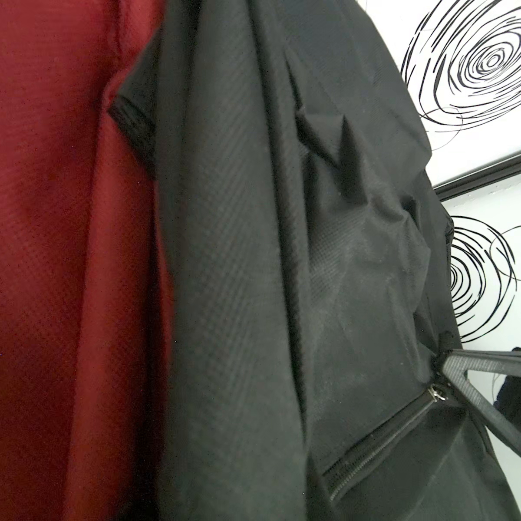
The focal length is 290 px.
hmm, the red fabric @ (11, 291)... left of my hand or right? Left.
